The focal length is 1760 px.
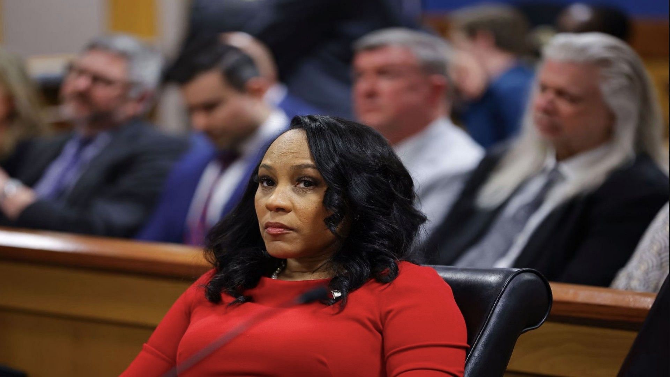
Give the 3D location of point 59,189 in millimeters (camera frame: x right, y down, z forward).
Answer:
(-1017, 2, 6496)

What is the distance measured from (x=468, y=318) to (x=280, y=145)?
400 millimetres

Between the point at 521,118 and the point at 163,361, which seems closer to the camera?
the point at 163,361

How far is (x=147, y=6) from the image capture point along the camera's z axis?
10.2 m

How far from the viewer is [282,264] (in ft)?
9.77

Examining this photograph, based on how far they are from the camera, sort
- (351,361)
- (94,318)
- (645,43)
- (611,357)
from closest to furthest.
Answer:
(351,361) < (611,357) < (94,318) < (645,43)

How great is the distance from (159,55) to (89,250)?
313 cm

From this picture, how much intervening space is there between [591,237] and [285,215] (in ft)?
4.59

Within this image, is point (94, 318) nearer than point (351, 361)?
No

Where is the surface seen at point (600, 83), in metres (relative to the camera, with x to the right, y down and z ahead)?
(0.66, -0.26, 4.33)

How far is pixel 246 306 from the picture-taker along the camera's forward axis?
9.10ft

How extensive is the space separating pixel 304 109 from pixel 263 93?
0.69 meters

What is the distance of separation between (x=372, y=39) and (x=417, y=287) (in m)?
3.10

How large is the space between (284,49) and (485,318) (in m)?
5.73

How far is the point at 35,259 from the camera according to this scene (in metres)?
4.27

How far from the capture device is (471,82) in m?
8.13

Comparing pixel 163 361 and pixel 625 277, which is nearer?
pixel 163 361

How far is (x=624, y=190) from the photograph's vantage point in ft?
13.0

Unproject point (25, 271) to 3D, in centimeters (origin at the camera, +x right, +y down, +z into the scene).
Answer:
(-76, 20, 430)

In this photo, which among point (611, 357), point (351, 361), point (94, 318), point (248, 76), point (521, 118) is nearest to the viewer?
point (351, 361)

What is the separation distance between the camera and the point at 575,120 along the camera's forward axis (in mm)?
4324

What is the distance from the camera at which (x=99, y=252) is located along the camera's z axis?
4.10 m

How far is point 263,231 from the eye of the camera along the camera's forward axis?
2.73 metres
